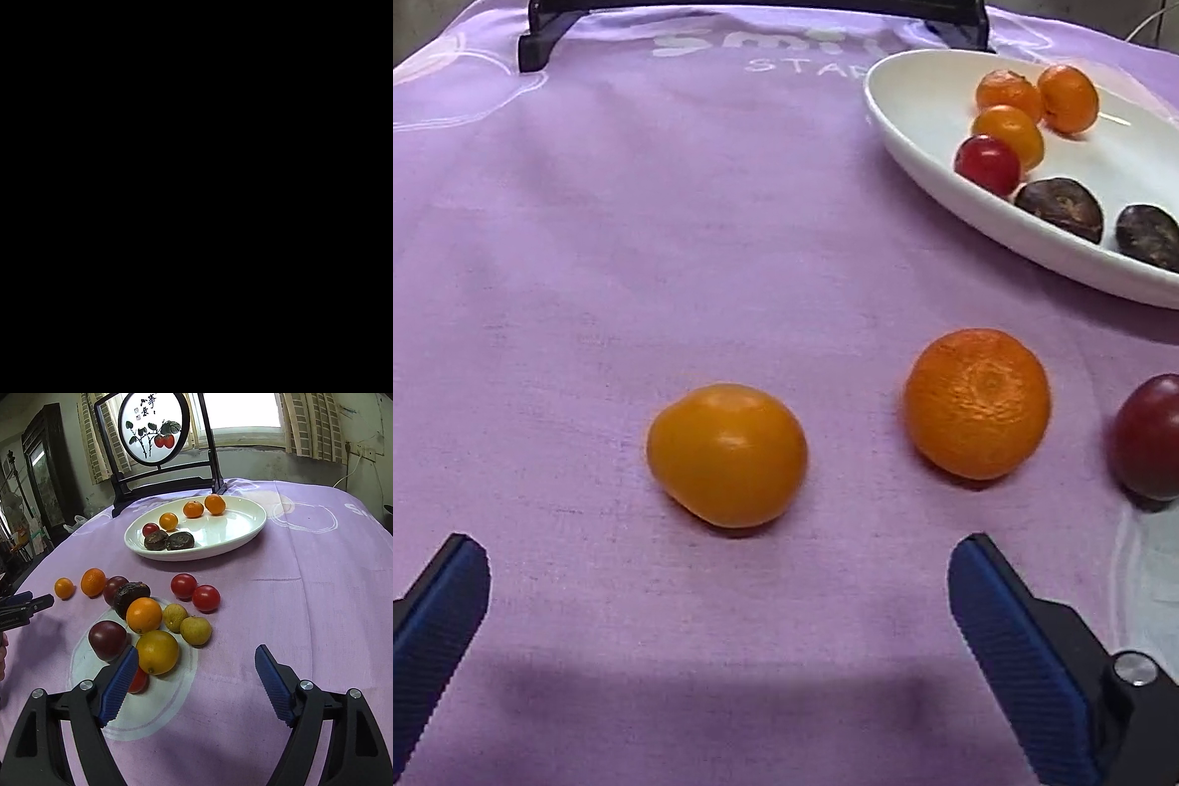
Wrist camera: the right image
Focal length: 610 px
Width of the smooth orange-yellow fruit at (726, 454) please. 3.9 centimetres
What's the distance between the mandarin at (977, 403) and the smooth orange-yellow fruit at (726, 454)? 7.0 centimetres
